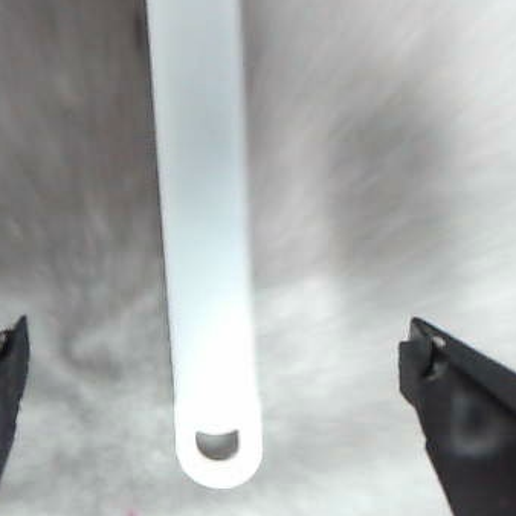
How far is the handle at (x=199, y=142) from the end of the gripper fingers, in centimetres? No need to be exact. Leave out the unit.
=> 4
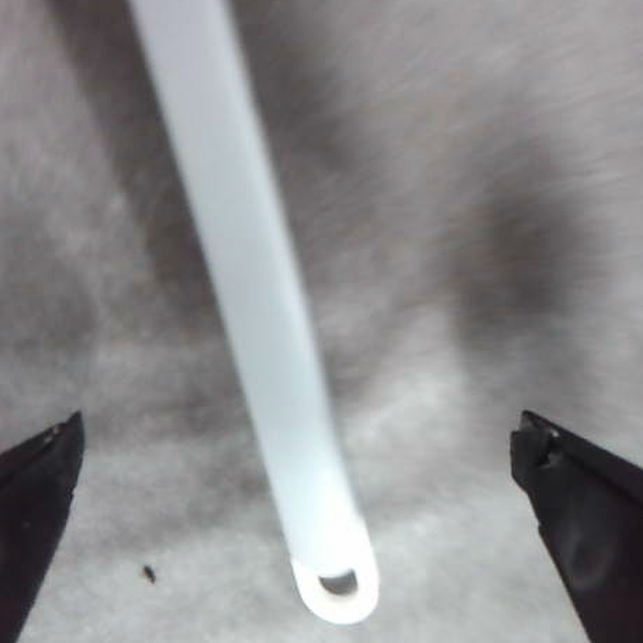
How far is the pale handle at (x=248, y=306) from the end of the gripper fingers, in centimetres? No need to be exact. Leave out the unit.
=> 3
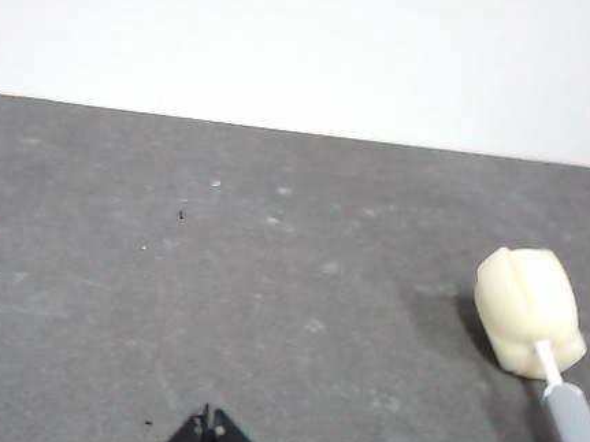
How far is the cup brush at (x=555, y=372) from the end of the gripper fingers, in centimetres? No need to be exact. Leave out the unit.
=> 28
